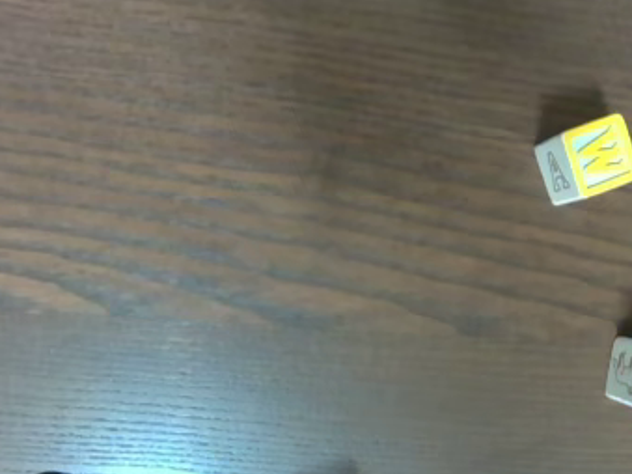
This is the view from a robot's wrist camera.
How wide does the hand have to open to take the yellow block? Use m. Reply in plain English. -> Around 0.028 m, I'd say.
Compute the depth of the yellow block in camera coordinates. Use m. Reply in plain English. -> Somewhere near 0.260 m.
